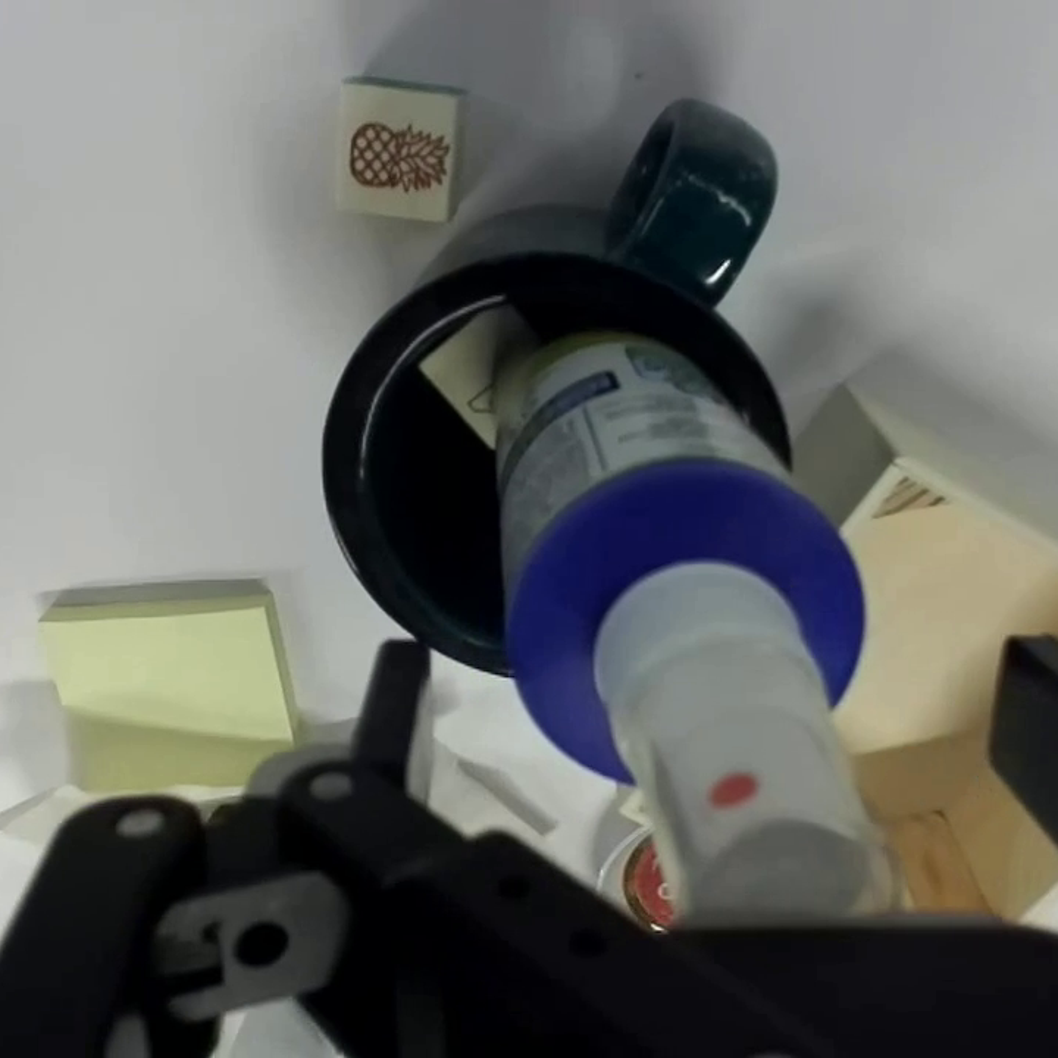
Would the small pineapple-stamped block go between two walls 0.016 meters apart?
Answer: No.
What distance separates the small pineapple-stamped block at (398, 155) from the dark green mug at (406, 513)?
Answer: About 0.091 meters.
